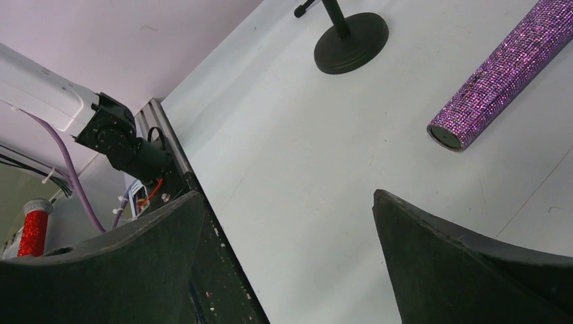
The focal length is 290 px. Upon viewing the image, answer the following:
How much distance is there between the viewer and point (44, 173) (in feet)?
2.254

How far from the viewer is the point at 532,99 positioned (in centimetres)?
25.1

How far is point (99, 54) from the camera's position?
641 millimetres

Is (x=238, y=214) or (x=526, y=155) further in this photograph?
(x=238, y=214)

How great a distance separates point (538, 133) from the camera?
235 millimetres

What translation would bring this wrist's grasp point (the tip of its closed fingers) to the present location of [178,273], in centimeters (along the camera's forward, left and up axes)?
(-3.5, 4.3, -2.7)

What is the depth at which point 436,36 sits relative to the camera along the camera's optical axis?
0.347 meters

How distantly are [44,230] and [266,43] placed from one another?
2.042 feet

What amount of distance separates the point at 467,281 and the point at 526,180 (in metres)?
0.206

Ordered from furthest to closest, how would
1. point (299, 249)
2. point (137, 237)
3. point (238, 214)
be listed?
point (238, 214)
point (299, 249)
point (137, 237)

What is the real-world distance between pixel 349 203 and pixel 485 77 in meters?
0.162

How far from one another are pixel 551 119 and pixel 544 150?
3.1 cm

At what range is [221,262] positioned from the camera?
1.110 feet

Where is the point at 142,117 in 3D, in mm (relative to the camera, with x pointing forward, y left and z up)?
(708, 358, 112)

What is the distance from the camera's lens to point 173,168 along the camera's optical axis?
0.488 metres

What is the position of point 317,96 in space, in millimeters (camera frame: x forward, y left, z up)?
(405, -40, 94)

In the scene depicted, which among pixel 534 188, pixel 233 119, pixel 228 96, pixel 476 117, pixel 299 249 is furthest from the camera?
pixel 228 96

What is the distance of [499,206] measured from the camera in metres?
0.223

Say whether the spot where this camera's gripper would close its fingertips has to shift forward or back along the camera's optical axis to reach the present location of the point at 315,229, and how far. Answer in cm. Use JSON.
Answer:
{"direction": "forward", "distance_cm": 14.9}

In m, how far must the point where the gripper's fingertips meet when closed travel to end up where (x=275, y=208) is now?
0.196

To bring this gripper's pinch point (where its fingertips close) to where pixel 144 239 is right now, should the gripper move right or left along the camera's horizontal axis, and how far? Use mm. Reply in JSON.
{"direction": "left", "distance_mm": 44}

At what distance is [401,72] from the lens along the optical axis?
1.137ft

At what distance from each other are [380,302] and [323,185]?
130mm

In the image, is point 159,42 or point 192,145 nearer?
point 192,145

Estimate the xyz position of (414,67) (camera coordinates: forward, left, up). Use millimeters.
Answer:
(340, -148, 112)

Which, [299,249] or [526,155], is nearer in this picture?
[526,155]

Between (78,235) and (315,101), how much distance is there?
1.743 feet
